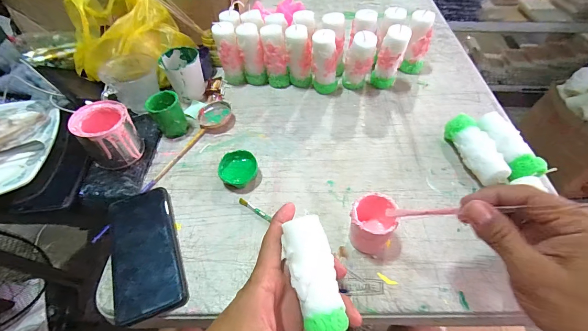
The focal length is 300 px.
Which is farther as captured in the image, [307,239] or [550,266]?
[307,239]

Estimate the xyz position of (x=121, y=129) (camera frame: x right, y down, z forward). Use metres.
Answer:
(-0.238, -0.050, 0.417)

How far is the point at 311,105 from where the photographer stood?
0.54 metres

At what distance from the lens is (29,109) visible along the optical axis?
0.49 metres

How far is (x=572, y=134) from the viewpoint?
3.728ft

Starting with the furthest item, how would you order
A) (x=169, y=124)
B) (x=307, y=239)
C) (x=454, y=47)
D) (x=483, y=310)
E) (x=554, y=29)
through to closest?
(x=554, y=29) > (x=454, y=47) > (x=169, y=124) > (x=483, y=310) > (x=307, y=239)

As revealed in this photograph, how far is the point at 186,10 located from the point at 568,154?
142.0 cm

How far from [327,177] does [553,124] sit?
1279 millimetres

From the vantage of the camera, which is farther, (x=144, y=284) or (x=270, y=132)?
(x=270, y=132)

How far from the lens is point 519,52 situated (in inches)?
59.53

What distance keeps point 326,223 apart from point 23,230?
132.2cm

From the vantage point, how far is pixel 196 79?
53.1 cm

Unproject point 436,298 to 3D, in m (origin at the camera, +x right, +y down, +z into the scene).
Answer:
(0.158, 0.148, 0.334)

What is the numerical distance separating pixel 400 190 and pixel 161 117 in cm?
36.9

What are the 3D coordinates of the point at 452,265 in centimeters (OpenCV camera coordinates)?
(18.5, 11.7, 35.2)

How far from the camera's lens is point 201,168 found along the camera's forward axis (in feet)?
1.51

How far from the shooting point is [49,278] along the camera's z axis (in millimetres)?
992

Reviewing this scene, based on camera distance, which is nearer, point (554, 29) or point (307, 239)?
point (307, 239)

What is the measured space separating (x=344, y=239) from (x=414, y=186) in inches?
5.15

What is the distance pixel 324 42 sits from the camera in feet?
1.55

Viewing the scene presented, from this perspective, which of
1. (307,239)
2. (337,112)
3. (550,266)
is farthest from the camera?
(337,112)

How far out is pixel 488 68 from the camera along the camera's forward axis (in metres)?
1.60

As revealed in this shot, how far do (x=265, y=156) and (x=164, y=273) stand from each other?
21.0 cm
